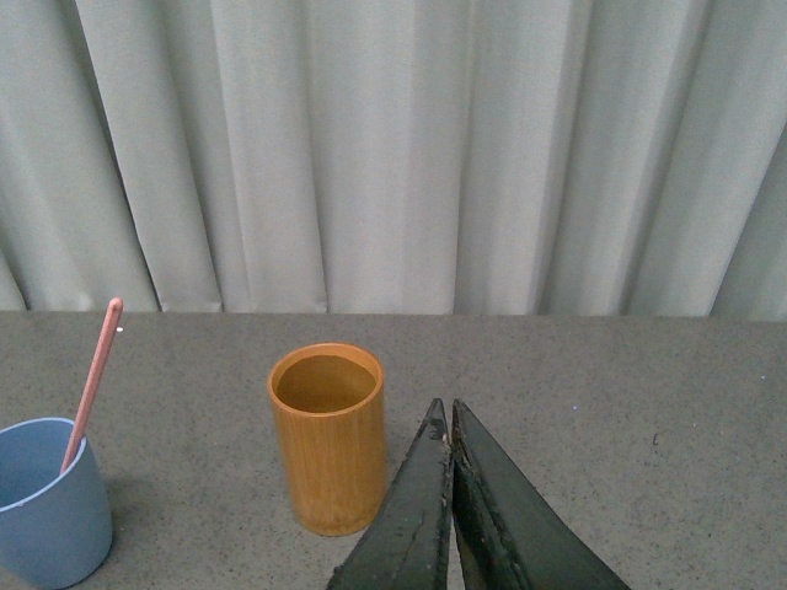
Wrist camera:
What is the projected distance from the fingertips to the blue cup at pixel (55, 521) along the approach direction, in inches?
4.6 in

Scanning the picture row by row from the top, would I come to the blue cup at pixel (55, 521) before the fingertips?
no

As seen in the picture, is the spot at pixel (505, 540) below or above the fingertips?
below

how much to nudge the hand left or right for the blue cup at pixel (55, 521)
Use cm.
22.0 cm left

